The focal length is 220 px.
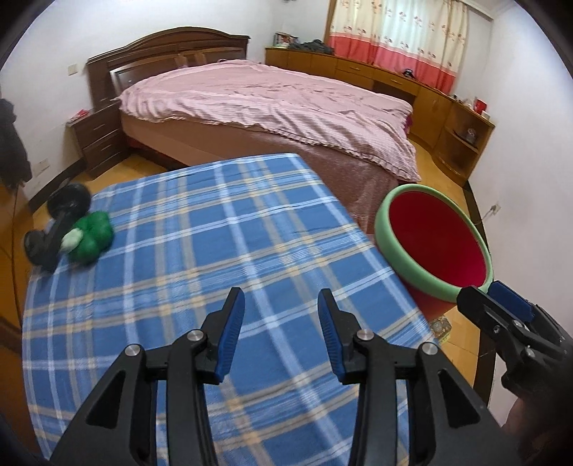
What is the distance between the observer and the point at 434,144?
205.9cm

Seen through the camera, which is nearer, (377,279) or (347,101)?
(377,279)

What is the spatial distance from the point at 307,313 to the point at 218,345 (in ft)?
0.532

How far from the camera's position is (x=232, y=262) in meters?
0.256

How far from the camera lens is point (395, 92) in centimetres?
211.8

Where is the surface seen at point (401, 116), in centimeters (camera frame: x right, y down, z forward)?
(80.9, -82.9, 118.6)

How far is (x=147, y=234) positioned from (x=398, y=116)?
4.771ft

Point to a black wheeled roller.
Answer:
(57, 222)

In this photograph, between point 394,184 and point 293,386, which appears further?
point 394,184

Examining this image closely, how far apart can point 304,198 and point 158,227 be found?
0.227 m

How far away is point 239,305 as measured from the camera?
0.110 metres

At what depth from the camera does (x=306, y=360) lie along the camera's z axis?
0.618 feet

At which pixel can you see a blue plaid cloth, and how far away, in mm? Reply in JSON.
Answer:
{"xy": [215, 251], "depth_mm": 264}

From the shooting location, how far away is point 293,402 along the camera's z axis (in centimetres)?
15.9

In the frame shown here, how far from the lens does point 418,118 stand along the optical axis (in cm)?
209.8

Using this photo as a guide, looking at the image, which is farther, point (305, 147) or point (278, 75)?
point (278, 75)

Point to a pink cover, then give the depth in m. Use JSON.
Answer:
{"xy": [269, 104], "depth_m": 0.833}

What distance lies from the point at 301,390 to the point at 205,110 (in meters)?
1.104

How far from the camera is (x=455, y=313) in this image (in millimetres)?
799

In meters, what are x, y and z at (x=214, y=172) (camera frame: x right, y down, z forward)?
(-0.126, -0.118, 0.376)
